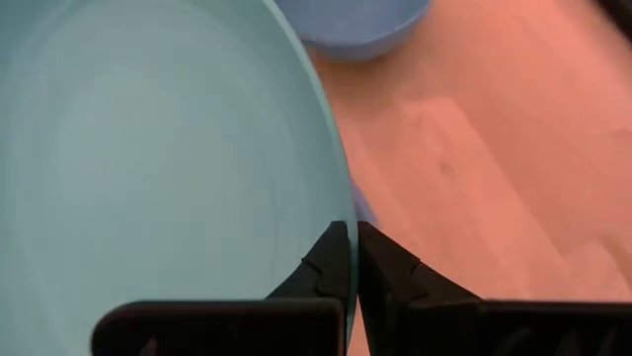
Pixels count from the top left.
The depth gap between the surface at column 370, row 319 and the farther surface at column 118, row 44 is 0.056 m.
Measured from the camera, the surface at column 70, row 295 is 0.154 m away.
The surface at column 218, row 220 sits 0.140 m from the camera.
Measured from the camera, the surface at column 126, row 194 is 0.148 m away.
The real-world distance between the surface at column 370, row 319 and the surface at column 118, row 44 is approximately 0.147 m.
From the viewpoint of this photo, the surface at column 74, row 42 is 0.140 m away.
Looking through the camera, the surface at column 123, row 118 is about 0.144 m away.
